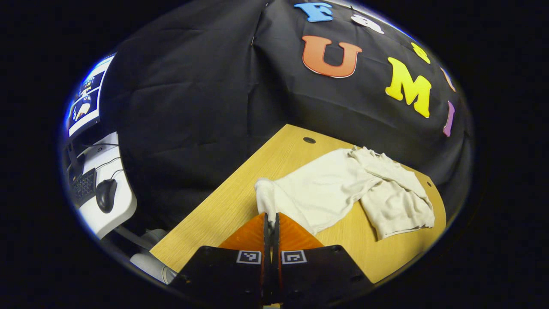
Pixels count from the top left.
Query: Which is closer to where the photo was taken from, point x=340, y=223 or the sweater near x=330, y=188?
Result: point x=340, y=223
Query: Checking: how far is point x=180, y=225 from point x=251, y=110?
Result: approximately 0.678 m
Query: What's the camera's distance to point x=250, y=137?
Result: approximately 0.767 m
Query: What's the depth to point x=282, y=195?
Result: approximately 0.177 m
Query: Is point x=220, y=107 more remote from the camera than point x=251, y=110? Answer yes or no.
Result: no
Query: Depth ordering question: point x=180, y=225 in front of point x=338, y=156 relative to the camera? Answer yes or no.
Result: yes
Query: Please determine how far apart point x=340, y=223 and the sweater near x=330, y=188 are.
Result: approximately 0.093 m
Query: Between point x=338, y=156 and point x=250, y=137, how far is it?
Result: approximately 0.519 m
